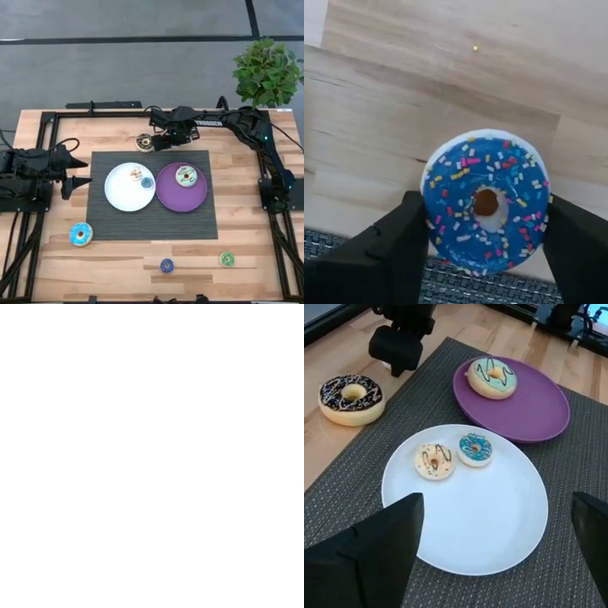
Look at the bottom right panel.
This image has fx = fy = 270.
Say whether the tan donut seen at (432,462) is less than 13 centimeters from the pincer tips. No
